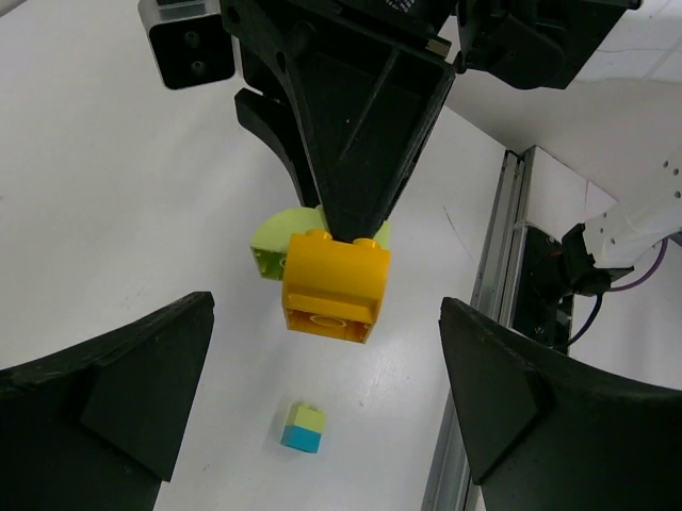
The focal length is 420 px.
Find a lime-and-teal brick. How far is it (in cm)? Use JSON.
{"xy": [304, 426], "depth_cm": 42.2}
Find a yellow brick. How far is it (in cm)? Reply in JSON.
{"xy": [336, 287], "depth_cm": 13.1}
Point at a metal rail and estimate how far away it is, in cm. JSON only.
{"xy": [491, 279], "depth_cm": 64.3}
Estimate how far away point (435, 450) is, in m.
0.502
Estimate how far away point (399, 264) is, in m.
0.583
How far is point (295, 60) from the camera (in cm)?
15.9
